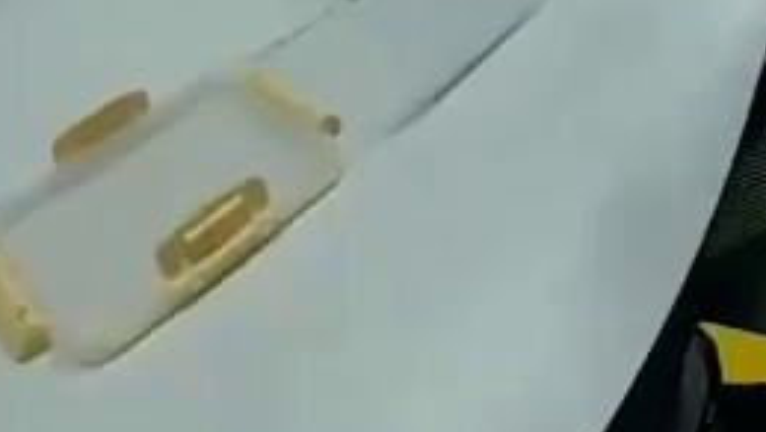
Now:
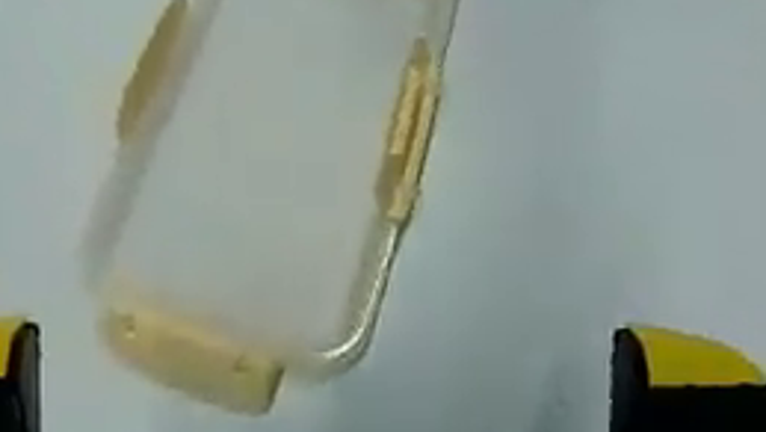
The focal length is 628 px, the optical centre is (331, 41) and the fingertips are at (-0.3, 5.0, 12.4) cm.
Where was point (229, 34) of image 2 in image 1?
[170, 141]
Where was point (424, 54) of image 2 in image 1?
[260, 194]
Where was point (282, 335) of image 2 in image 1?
[67, 322]
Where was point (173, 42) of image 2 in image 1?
[124, 125]
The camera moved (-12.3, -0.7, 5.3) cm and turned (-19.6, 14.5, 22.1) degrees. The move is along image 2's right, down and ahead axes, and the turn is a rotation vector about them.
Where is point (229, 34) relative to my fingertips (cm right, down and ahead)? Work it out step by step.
In image 1: (170, 141)
Lens distortion: small
Without the rotation = (170, 141) rotated by (19.6, -14.5, -22.1) degrees = (4, 19)
Shift in x = 4 - 229 = -225 px
Pixels from centre = 4 - 331 = -327 px
Depth = (focal length × move right - pixels from centre × move ahead) / shift = (628 × (-12.3) - (-327) × 5.3) / (-225) = (-7724.4 - (-1733.1)) / (-225) = -5991.3 / (-225) = 26.6 cm
Right of the camera = (x - centre x) × depth / focal length = (229 - 331) × 26.6 / 628 = -4.3 cm
Down from the camera = (y - centre y) × depth / focal length = (34 - 41) × 26.6 / 628 = -0.3 cm
Offset = (right, down, depth) - fingertips = (-4.3, -0.3, 26.6) - (-0.3, 5.0, 12.4) = (-4.0, -5.3, 14.2) cm
If I closed now, would that point be between the fingertips? no
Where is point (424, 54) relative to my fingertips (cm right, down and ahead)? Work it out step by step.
In image 1: (260, 194)
Lens distortion: small
Without the rotation = (260, 194) rotated by (19.6, -14.5, -22.1) degrees = (122, 30)
Shift in x = 122 - 424 = -302 px
Pixels from centre = 122 - 331 = -209 px
Depth = (focal length × move right - pixels from centre × move ahead) / shift = (628 × (-12.3) - (-209) × 5.3) / (-302) = (-7724.4 - (-1107.7)) / (-302) = -6616.7 / (-302) = 21.9 cm
Right of the camera = (x - centre x) × depth / focal length = (424 - 331) × 21.9 / 628 = 3.2 cm
Down from the camera = (y - centre y) × depth / focal length = (54 - 41) × 21.9 / 628 = 0.5 cm
Offset = (right, down, depth) - fingertips = (3.2, 0.5, 21.9) - (-0.3, 5.0, 12.4) = (3.5, -4.5, 9.5) cm
If I closed now, would that point be between the fingertips? no
